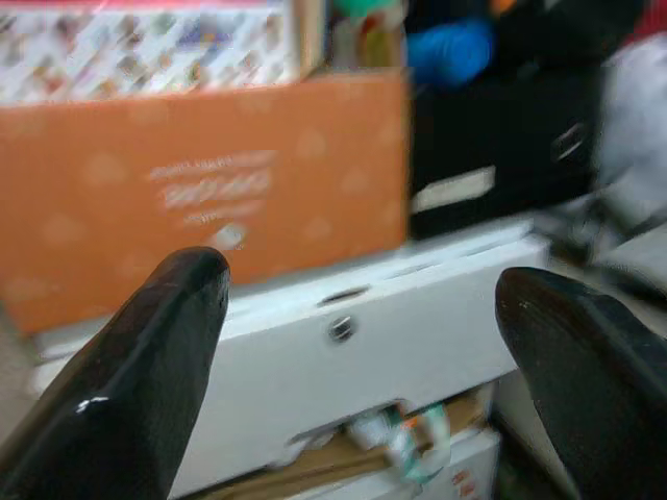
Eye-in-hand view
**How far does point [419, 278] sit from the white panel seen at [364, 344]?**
About 2.9 inches

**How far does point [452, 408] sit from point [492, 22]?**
About 16.5 inches

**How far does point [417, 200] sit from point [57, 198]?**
About 9.7 inches

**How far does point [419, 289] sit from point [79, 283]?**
About 9.9 inches

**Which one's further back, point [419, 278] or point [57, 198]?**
Point [419, 278]

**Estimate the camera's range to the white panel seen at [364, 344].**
About 14.1 inches

